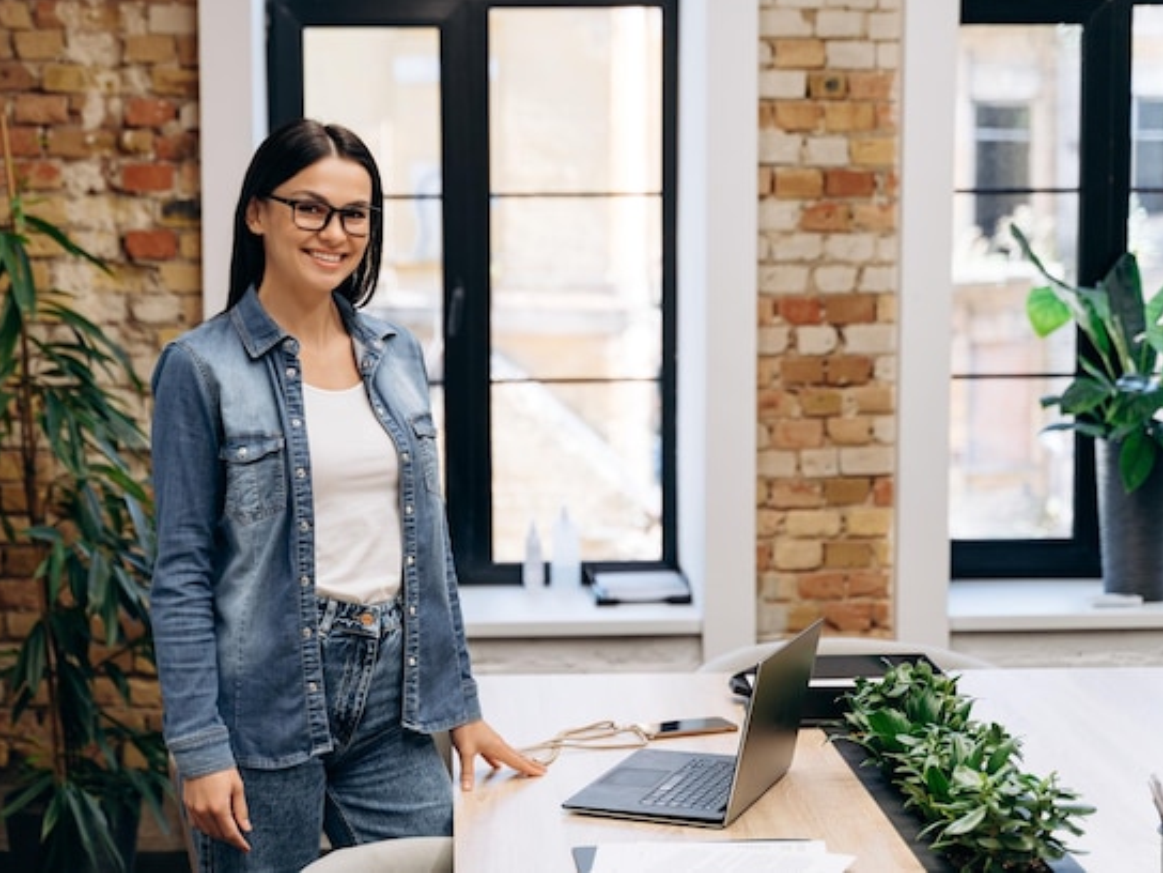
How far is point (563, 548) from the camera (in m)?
4.508
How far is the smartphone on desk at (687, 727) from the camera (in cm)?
263.1
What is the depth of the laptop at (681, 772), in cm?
227.5
